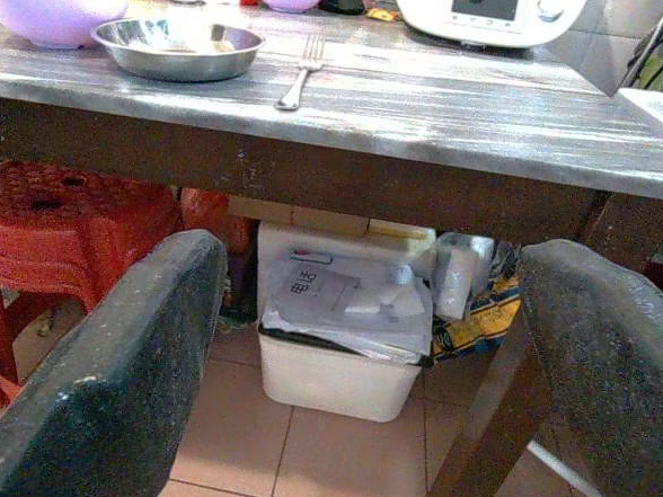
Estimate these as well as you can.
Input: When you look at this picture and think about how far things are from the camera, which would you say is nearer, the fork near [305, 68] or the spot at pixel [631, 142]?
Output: spot at pixel [631, 142]
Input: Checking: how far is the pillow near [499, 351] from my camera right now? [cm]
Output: No pillow in this image.
